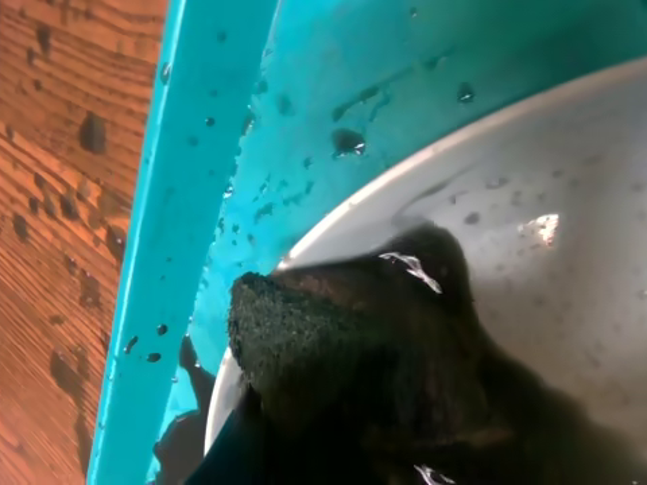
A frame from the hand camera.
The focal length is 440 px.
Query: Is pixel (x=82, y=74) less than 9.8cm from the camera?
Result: No.
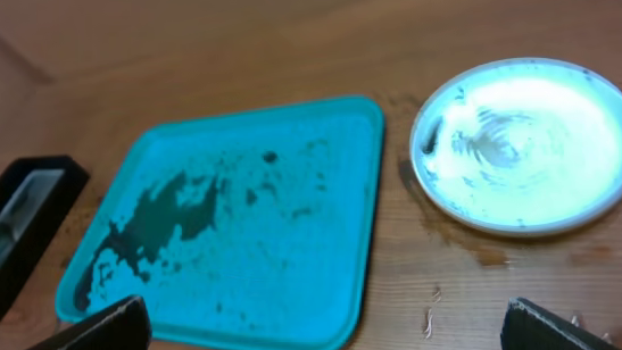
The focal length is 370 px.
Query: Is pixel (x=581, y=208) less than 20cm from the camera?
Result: No.
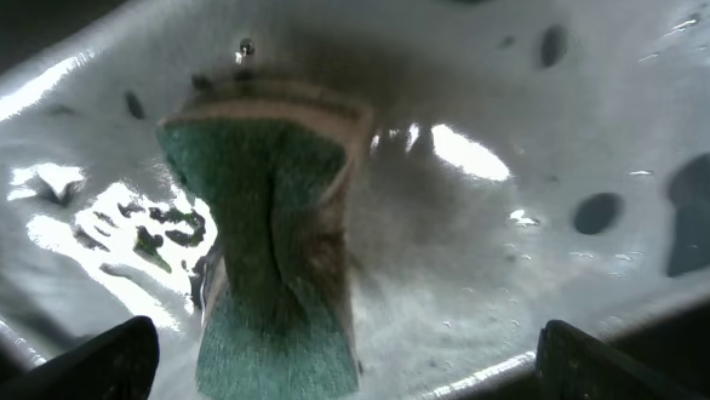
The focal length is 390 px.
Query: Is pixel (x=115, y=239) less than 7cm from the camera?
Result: No.
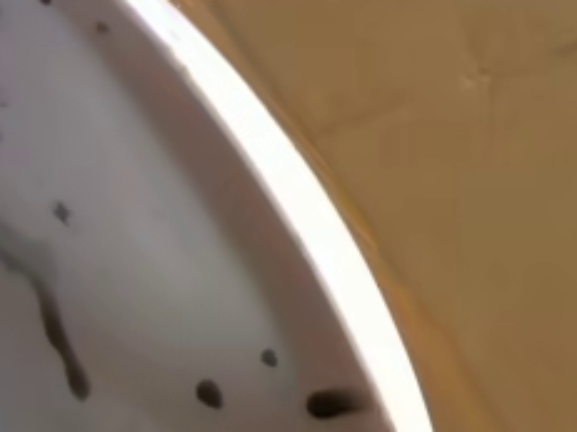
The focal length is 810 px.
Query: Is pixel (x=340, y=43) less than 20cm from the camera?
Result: No.
